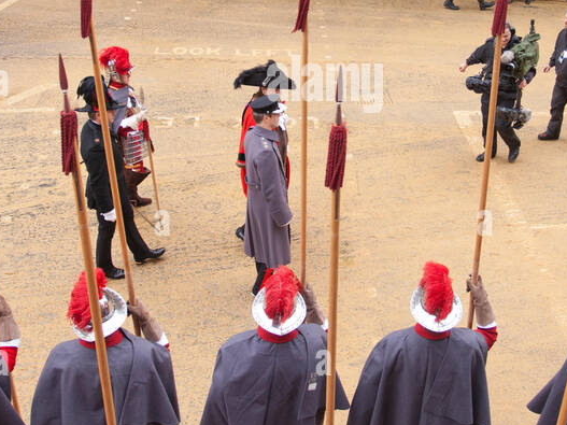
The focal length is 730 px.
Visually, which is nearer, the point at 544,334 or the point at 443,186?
the point at 544,334

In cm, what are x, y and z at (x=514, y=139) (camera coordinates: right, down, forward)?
(290, -92, 888)

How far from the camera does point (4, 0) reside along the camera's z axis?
14850 millimetres

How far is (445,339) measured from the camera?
13.6 feet

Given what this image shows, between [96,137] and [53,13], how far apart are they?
895 centimetres

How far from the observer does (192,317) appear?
645 cm

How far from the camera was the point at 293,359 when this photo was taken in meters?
4.09

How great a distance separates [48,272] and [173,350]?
65.4 inches

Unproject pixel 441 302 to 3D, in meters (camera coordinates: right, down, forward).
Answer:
(0.86, 0.48, 3.97)

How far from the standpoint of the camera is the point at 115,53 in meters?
6.84

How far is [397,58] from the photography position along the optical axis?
1211 centimetres

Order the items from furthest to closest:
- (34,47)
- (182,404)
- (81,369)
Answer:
(34,47), (182,404), (81,369)

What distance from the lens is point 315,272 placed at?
697 cm

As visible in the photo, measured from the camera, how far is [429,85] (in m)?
11.1

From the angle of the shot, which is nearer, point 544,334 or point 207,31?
point 544,334

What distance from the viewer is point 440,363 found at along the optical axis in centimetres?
415

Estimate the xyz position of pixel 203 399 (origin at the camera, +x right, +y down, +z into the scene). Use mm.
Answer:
(-585, 1383, 5685)

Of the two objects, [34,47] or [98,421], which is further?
[34,47]

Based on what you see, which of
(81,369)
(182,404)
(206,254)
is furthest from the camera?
(206,254)

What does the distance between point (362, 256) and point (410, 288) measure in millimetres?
646

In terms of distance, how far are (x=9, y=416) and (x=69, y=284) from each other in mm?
2773

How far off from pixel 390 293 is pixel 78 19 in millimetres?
9716

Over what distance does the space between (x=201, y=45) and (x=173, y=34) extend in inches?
31.4
